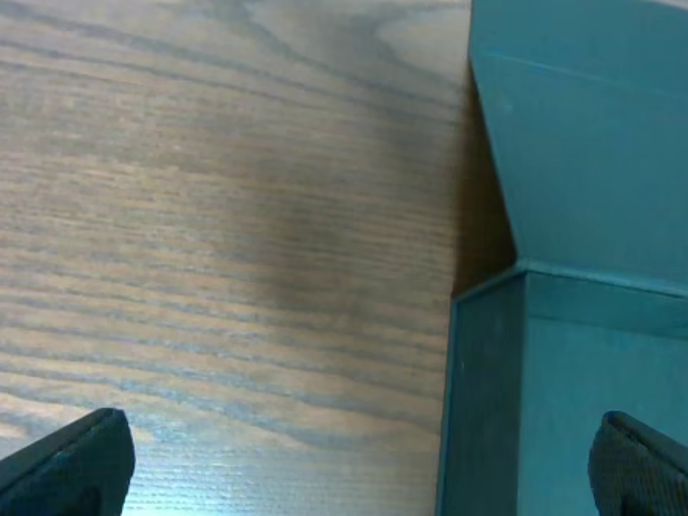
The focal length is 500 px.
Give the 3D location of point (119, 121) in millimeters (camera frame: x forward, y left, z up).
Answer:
(279, 123, 75)

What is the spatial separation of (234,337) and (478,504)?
0.457 ft

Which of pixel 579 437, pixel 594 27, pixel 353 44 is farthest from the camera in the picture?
pixel 594 27

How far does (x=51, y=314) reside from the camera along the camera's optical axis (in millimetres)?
250

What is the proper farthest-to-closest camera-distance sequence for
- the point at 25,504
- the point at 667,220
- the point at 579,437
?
the point at 579,437
the point at 667,220
the point at 25,504

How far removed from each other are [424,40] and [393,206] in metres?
0.117

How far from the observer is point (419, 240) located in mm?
287

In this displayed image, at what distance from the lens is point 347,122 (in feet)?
0.980

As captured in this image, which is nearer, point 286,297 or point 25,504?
point 25,504

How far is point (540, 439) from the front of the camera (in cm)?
26.9

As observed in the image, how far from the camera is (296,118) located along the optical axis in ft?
0.967

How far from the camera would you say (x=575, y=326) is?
287mm

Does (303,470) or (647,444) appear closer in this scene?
(647,444)

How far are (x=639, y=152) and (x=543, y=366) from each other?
13.4 cm

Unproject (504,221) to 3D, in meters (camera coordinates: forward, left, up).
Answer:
(0.298, -0.096, 0.022)

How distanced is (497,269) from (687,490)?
228mm

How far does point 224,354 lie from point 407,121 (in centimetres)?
17.2

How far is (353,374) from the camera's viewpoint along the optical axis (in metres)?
0.264

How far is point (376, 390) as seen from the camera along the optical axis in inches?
10.37

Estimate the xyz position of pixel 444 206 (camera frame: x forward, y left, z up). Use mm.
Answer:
(295, -59, 31)

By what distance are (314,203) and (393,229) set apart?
4.7 cm

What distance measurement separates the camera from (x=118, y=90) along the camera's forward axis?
0.930 ft

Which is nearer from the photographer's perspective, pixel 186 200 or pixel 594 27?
pixel 186 200
